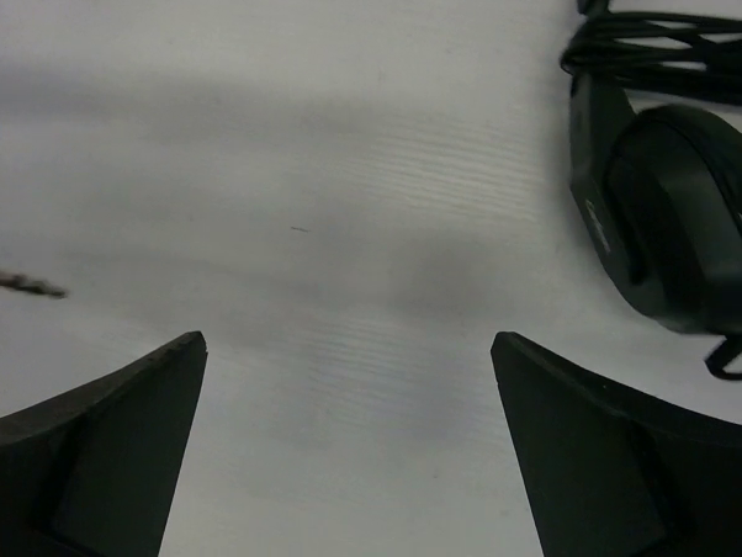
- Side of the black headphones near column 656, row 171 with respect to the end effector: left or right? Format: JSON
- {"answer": "right"}
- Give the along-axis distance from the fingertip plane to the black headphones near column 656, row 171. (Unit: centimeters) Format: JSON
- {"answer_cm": 5.3}
